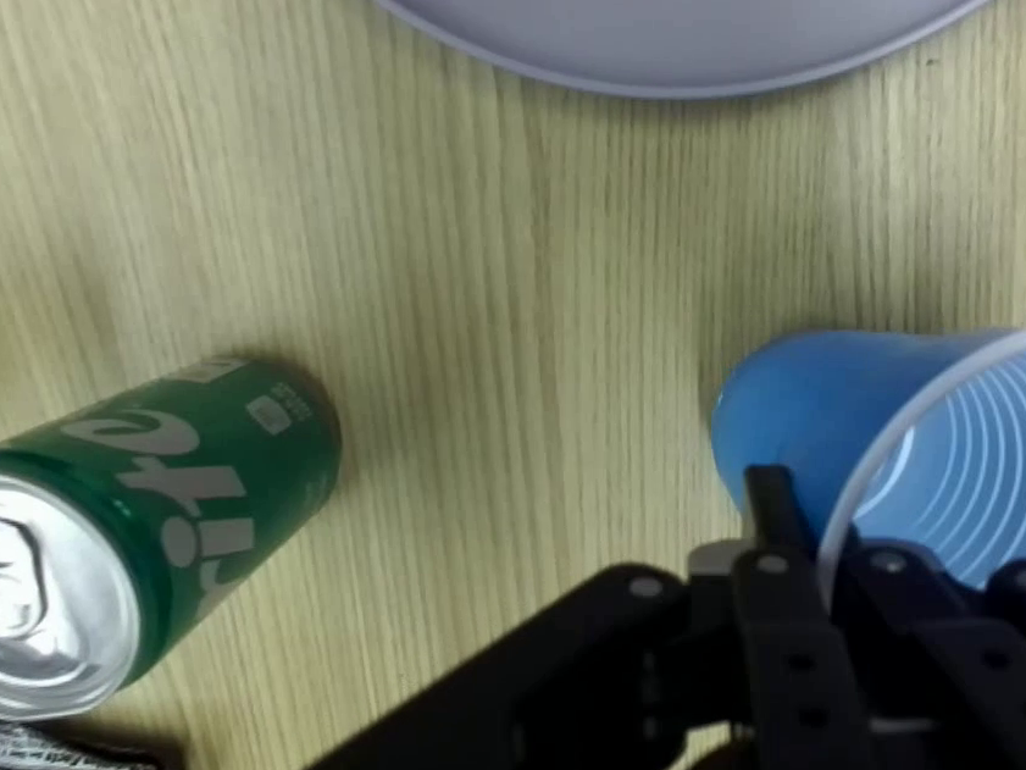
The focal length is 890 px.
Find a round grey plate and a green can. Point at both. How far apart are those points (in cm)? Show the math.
Round grey plate: pixel (616, 46), depth ≈ 22.6 cm
Green can: pixel (57, 557), depth ≈ 16.9 cm
Difference across the image ≈ 16.1 cm
Depth difference = 22.6 − 16.9 = 5.7 cm
Straight-line distance = √(difference across the image² + depth difference²) = √(16.1² + 5.7²) = 17.1 cm
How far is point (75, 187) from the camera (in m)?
0.256
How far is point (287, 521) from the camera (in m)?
0.233
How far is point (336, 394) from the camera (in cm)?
26.8
